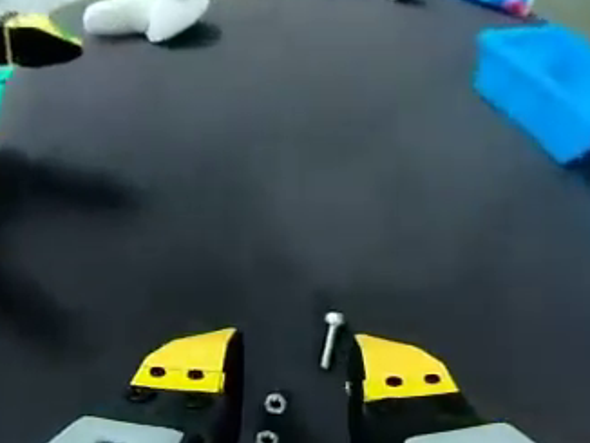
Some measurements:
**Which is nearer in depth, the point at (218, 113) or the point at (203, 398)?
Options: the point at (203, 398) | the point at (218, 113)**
the point at (203, 398)

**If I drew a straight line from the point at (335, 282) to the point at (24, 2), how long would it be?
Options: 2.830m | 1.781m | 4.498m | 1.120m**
1.781m

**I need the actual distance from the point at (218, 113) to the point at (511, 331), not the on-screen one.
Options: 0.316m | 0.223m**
0.223m

